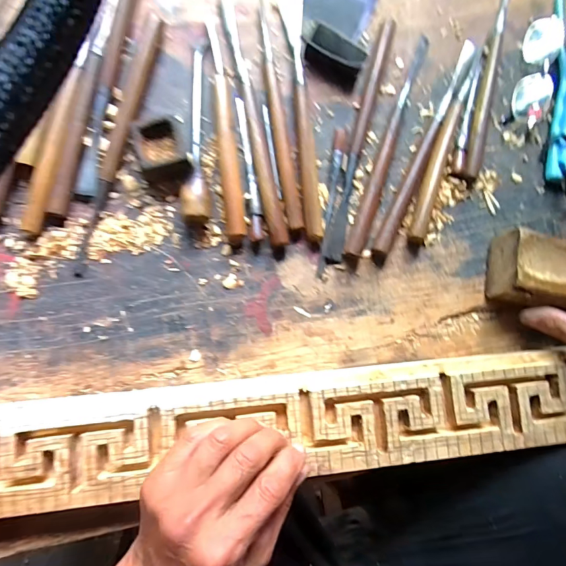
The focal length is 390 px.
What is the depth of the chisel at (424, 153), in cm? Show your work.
Endpoints: (471, 42), (374, 262)
Real size: about 24.5 cm
Size in the image = sqrt((471 - 374)^2 + (262 - 42)^2) = 240 px
Distance from the camera = focal length * real size / size in the image = 390 * 24.5 / 240 = 39.8 cm
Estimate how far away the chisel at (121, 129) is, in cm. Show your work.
Endpoints: (158, 14), (73, 272)
Real size: about 25.3 cm
Size in the image = sqrt((158 - 73)^2 + (272 - 14)^2) = 272 px
Distance from the camera = focal length * real size / size in the image = 390 * 25.3 / 272 = 36.3 cm
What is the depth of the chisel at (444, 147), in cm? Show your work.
Endpoints: (468, 73), (416, 245)
Real size: about 18.4 cm
Size in the image = sqrt((468 - 416)^2 + (245 - 73)^2) = 180 px
Distance from the camera = focal length * real size / size in the image = 390 * 18.4 / 180 = 39.9 cm
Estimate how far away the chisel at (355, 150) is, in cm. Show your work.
Endpoints: (386, 20), (330, 262)
Real size: about 25.0 cm
Size in the image = sqrt((386 - 330)^2 + (262 - 20)^2) = 248 px
Distance from the camera = focal length * real size / size in the image = 390 * 25.0 / 248 = 39.3 cm
